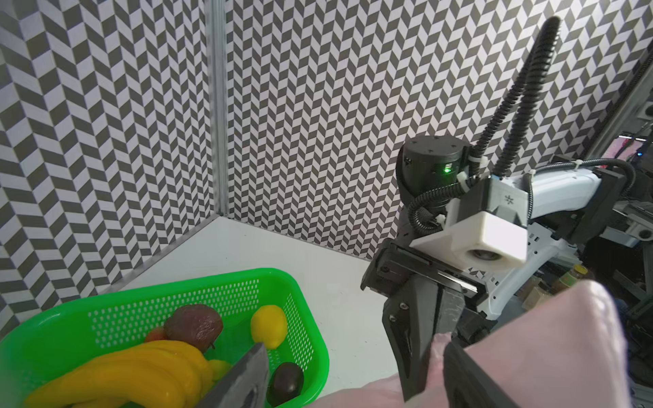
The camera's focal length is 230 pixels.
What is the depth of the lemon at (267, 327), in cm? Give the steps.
Actual size ≈ 6.8 cm
Opposite edges: (250, 327), (287, 327)
Apparent size = 287 − 250 = 37 px
Depth = focal length × actual size / apparent size = 230 × 6.8 / 37 = 42.3 cm
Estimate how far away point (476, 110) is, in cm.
60.1
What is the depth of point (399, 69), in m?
0.579
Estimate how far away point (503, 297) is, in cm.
44.6
